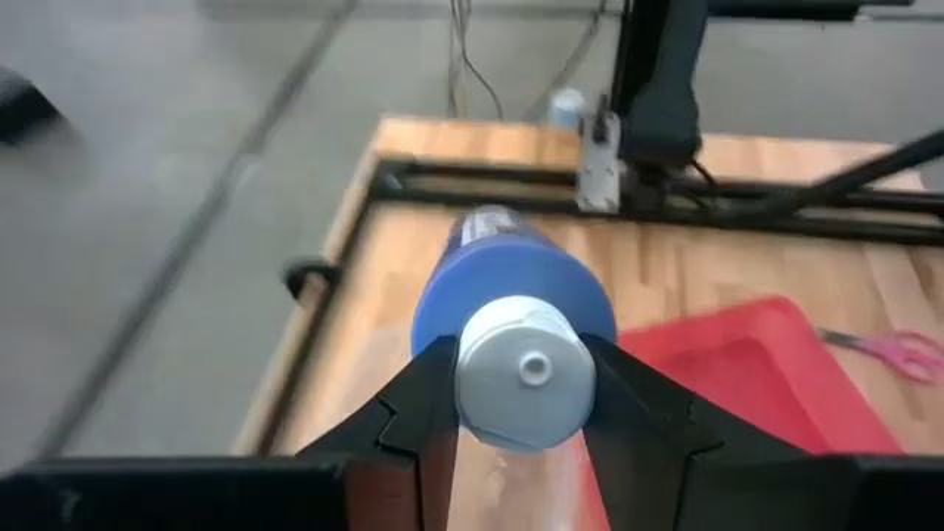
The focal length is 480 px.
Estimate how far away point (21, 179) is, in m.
2.159
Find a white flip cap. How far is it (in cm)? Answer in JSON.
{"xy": [525, 375], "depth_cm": 8.9}
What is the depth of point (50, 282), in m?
1.785
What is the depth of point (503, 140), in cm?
73.1
